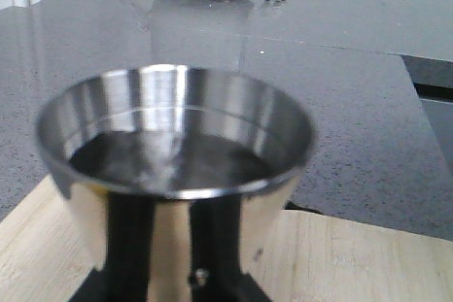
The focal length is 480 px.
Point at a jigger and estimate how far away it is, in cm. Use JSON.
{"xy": [174, 160], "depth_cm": 10.3}
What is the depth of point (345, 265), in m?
0.281
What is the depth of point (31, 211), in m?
0.309
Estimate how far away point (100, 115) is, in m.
0.097
